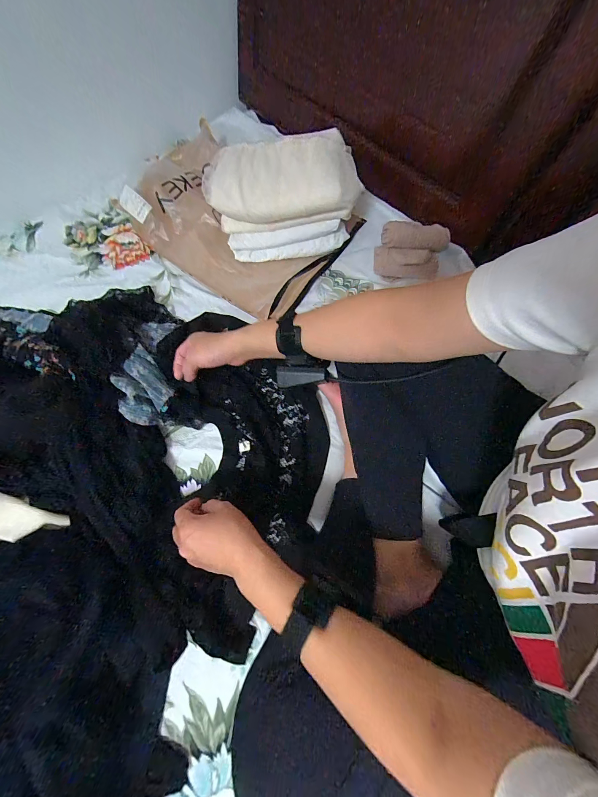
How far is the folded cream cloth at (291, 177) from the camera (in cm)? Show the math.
Opposite edges: (202, 191), (356, 170)
Physical size ~ 28.1 cm
Size in pixels = sqrt((356 - 202)**2 + (191 - 170)**2) = 155 px
Focal length ~ 290 px
Distance from the camera = focal length * physical size / size in pixels = 290 * 28.1 / 155 = 52.6 cm
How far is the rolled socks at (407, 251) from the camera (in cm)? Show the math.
Opposite edges: (375, 248), (447, 248)
Physical size ~ 13.7 cm
Size in pixels = 447 - 375 = 72 px
Distance from the camera = focal length * physical size / size in pixels = 290 * 13.7 / 72 = 55.2 cm
